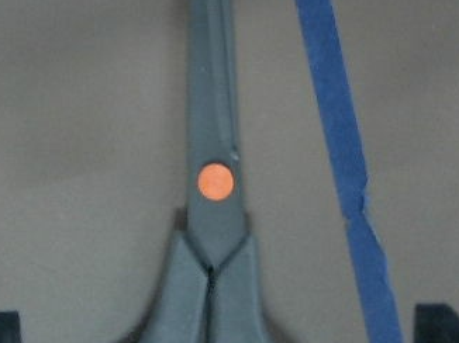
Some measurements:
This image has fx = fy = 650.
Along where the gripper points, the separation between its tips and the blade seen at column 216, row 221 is 26 millimetres.
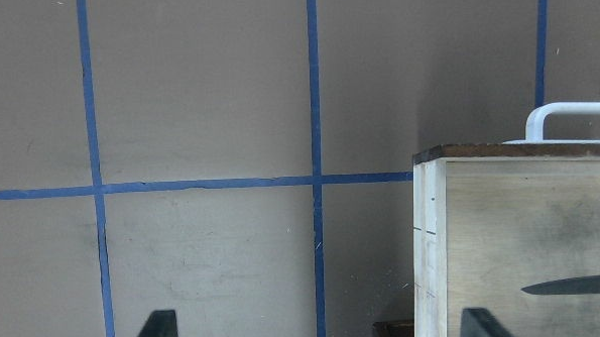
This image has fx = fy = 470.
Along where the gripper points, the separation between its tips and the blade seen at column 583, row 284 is 238 millimetres.
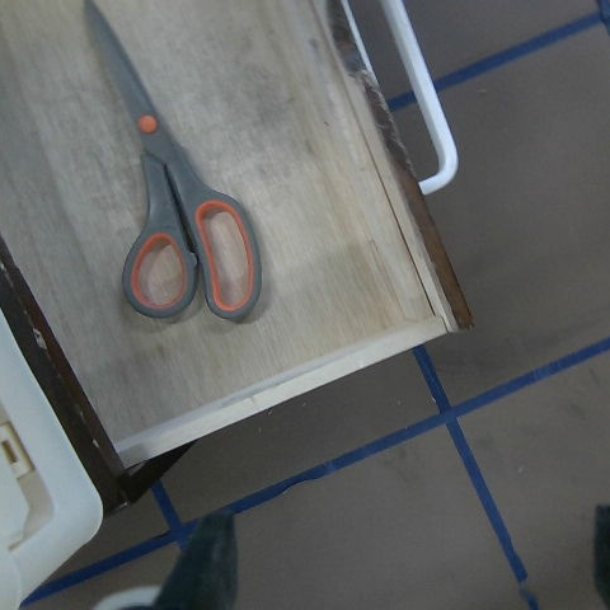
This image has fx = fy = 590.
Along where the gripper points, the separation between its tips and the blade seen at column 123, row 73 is 194 millimetres.
